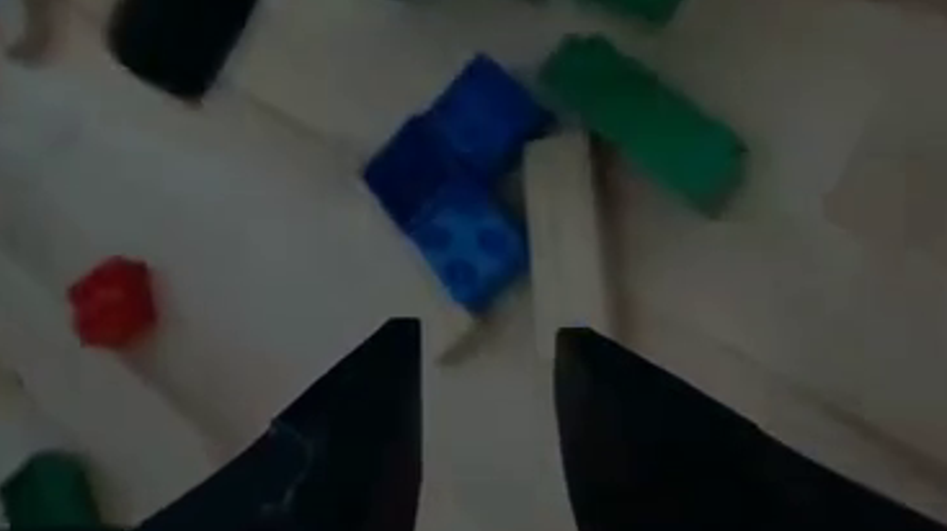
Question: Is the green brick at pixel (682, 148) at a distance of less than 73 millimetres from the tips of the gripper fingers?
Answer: no

